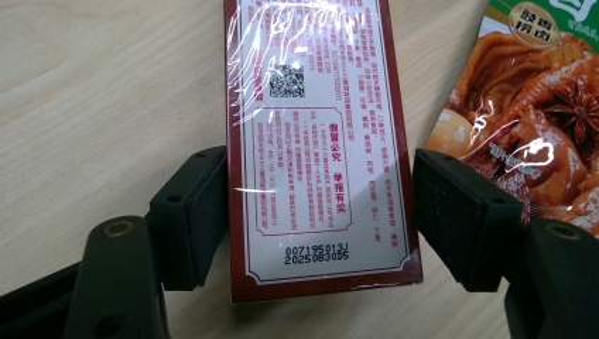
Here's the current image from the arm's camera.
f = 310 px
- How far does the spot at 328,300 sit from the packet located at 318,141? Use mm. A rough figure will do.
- 60 mm
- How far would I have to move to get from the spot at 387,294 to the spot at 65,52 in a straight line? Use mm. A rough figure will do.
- 147 mm
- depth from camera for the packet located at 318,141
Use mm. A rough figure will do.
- 87 mm
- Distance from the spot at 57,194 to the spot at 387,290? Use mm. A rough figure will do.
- 121 mm
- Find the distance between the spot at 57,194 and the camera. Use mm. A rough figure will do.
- 101 mm
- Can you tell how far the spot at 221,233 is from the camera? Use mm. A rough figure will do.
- 86 mm
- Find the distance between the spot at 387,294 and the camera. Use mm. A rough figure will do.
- 114 mm
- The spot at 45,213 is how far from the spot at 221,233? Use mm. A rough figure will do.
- 63 mm
